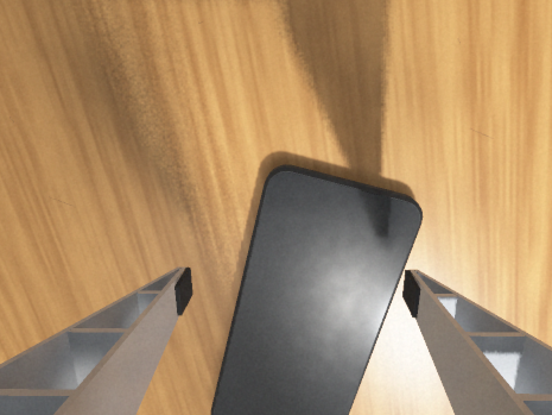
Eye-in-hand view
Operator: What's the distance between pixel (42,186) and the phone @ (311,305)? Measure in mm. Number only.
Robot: 131
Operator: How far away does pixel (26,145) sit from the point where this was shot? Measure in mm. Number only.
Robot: 168
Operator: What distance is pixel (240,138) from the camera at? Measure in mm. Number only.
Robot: 160
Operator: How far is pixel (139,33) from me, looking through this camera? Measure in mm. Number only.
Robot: 150
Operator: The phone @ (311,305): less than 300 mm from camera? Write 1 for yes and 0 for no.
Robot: 1
